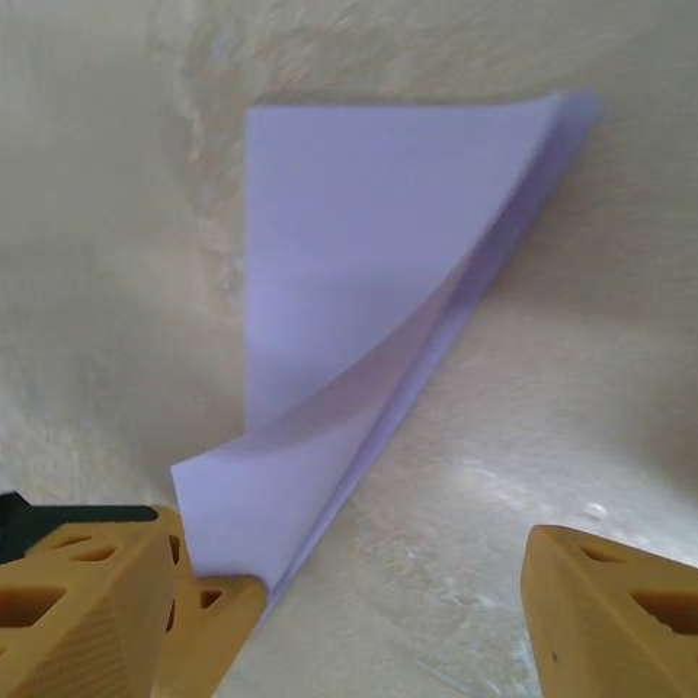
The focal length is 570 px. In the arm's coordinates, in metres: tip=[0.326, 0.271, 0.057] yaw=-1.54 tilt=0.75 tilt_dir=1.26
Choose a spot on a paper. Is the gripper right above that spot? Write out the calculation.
Paper: at (387, 211)
Where the gripper would land: (485, 462)
Gap right in the image ~ -0.027 m
Gap up in the image ~ 0.054 m
Image right, in the arm's axes = (cos(yaw), sin(yaw)) = (cos(-1.54), sin(-1.54)) = (0.031, -1.000)
Image up, in the arm's axes = (-sin(yaw), cos(yaw)) = (1.000, 0.031)
Move = gap right * image right + gap up * image up = -0.027 * (0.031, -1.000) + 0.054 * (1.000, 0.031) = (0.053, 0.029) m
Goal = tip + move = (0.326, 0.271) + (0.053, 0.029) = (0.379, 0.300) m
Length of the move = sqrt(0.053**2 + 0.029**2) = 0.060 m
Lined up (within 0.02 m)? 0.060 >= 0.02, so no
